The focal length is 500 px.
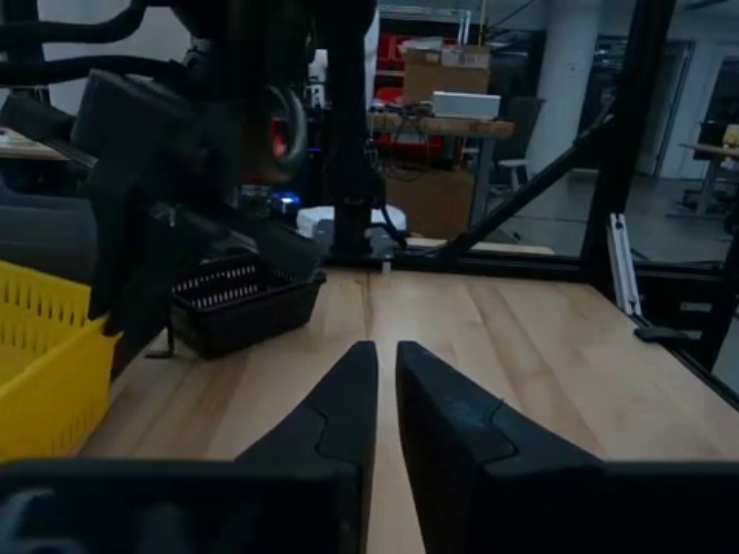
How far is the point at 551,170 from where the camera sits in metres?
0.71

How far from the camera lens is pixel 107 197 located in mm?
244

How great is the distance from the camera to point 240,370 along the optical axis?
46.5cm

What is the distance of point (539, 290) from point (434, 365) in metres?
0.68

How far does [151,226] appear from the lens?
262mm

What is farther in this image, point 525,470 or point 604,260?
point 604,260

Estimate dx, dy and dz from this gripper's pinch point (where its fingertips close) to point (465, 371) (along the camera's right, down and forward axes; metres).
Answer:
(0.089, 0.073, 0.385)

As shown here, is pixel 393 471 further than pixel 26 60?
Yes

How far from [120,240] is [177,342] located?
0.27 meters

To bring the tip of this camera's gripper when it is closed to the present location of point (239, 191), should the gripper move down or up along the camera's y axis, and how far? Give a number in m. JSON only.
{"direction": "up", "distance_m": 0.068}

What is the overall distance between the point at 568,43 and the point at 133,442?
4.74 metres

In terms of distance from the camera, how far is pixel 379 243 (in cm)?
79.6

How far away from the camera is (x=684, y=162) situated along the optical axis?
16.674 ft

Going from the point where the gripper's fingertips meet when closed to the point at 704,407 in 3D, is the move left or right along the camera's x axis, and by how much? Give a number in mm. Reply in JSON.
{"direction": "right", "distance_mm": 307}

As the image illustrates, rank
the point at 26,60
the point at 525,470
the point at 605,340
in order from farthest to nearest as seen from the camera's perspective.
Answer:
the point at 605,340, the point at 26,60, the point at 525,470

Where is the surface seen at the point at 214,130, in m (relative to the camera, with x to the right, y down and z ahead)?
(-0.077, -0.073, 0.246)

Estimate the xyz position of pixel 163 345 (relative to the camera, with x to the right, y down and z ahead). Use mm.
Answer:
(-206, 69, 489)

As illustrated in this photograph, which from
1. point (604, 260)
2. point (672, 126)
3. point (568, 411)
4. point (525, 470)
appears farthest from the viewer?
point (672, 126)

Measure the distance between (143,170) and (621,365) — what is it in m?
0.50

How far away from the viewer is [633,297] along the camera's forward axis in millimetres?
665

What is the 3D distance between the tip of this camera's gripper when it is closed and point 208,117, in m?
0.19

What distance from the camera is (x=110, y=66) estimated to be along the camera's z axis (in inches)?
9.30

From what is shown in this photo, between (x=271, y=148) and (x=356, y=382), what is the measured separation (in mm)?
228

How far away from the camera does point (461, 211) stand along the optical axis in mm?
2587

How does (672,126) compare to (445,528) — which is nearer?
(445,528)

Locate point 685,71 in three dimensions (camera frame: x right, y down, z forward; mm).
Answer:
(3020, -1964, 4866)

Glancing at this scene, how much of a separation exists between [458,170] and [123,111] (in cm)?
251.4
